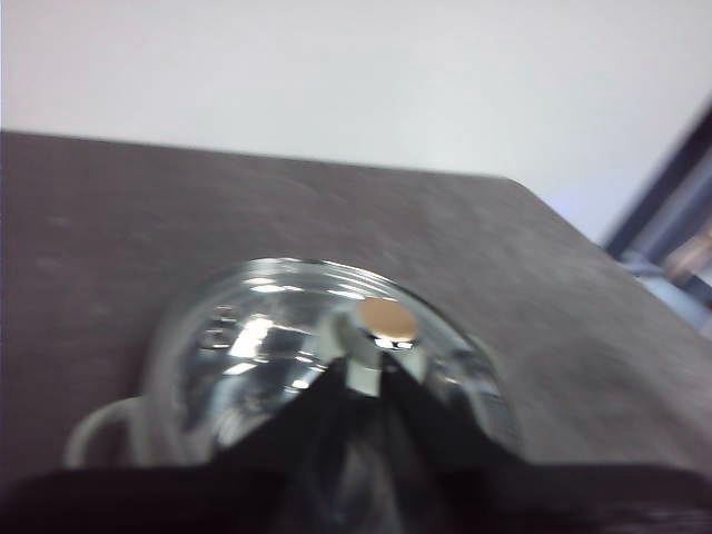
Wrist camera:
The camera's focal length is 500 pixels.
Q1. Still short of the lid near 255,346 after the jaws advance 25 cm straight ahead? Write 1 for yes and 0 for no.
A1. 0

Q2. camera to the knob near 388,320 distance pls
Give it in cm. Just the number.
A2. 28

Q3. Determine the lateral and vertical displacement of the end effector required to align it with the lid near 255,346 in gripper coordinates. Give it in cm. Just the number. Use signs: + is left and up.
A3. (7, -10)

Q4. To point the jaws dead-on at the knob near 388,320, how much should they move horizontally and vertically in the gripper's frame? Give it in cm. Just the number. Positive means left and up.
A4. (-1, -5)

